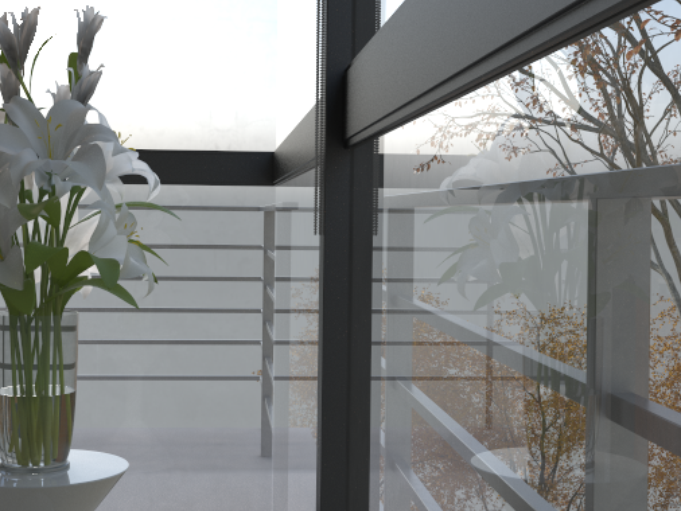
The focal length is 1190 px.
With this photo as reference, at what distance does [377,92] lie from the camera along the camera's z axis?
1068 mm

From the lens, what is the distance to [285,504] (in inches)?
159

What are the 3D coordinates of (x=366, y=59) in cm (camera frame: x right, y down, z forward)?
(3, -19, 115)

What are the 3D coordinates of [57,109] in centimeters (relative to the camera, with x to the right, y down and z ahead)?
(-46, -24, 193)

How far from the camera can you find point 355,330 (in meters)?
2.61

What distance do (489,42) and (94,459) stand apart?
5.36 ft

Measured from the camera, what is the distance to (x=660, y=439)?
287 centimetres

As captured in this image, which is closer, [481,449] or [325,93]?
[325,93]

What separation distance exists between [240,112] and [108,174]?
3.61 m

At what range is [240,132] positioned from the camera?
573cm

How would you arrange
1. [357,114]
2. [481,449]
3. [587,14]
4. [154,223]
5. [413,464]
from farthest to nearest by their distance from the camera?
1. [413,464]
2. [154,223]
3. [481,449]
4. [357,114]
5. [587,14]

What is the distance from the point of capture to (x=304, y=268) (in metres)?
2.70

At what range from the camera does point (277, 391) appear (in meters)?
4.43

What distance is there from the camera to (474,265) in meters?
1.55

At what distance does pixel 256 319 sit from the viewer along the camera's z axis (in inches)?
216

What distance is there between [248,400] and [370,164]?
3.09 meters

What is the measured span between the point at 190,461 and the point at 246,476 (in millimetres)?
584

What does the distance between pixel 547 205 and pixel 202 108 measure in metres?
4.26

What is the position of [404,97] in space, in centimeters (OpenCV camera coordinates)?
(5, -12, 91)

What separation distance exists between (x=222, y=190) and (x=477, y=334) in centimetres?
313

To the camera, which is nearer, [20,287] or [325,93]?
[325,93]

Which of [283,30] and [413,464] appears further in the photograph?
[413,464]

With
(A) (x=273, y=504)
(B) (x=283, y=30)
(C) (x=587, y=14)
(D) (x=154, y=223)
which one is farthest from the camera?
(D) (x=154, y=223)
